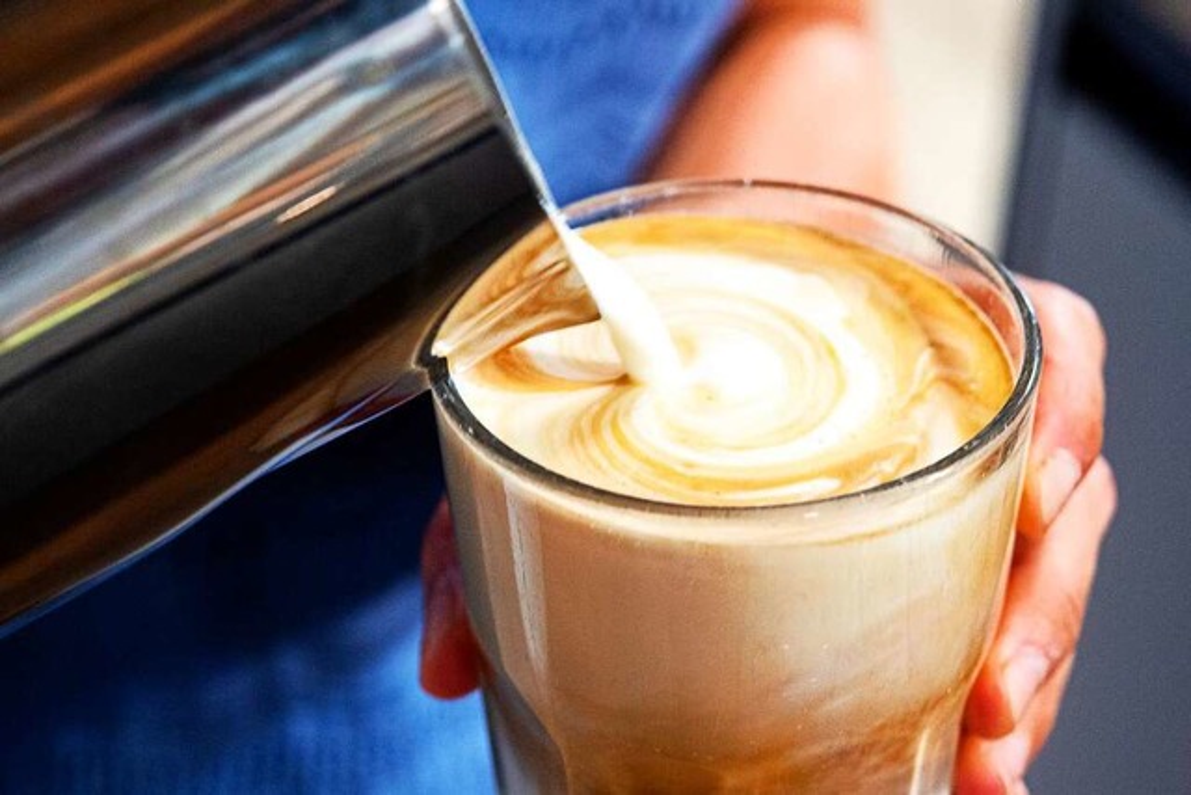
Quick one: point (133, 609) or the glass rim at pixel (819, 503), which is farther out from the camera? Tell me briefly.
I'd go with point (133, 609).
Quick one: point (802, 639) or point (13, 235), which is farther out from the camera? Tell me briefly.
I'd go with point (802, 639).
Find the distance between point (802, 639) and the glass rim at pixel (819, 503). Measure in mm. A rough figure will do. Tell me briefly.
approx 22 mm
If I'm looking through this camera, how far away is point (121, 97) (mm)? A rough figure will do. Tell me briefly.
Roughly 249 mm.
